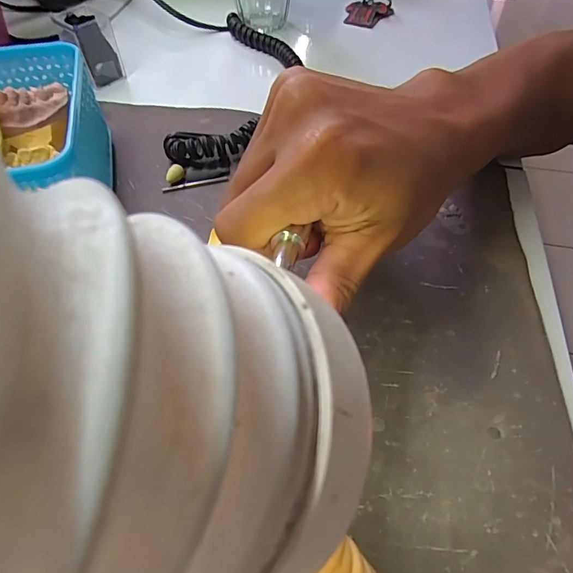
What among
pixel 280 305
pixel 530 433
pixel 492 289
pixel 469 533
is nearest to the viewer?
pixel 280 305

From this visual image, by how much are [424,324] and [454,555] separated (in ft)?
0.342

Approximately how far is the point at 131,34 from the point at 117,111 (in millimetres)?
188

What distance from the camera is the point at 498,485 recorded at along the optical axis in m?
0.167

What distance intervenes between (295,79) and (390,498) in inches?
6.51

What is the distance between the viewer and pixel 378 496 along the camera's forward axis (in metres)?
0.164

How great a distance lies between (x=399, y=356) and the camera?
0.204 meters

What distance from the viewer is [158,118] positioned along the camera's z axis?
33.1 cm

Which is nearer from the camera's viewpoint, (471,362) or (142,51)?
(471,362)

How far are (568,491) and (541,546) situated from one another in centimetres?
2.7

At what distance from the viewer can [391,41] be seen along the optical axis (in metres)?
0.445

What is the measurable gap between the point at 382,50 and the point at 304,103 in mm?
366

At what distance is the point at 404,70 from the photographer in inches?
18.22

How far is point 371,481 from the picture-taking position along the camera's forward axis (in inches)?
6.61

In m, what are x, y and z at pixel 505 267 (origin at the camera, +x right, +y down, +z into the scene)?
(0.130, -0.011, 0.239)

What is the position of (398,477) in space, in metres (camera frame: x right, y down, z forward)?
(0.048, 0.081, 0.169)

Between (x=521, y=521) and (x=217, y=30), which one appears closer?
(x=521, y=521)

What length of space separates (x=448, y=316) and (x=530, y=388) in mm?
51

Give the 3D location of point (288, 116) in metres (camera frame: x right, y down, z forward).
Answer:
(0.001, -0.059, 0.144)

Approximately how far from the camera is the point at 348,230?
0.513ft

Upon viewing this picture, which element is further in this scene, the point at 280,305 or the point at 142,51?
the point at 142,51

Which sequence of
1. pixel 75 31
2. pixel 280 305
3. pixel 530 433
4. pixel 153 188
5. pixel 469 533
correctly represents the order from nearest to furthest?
pixel 280 305
pixel 469 533
pixel 530 433
pixel 153 188
pixel 75 31

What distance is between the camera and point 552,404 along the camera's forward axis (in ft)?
0.615
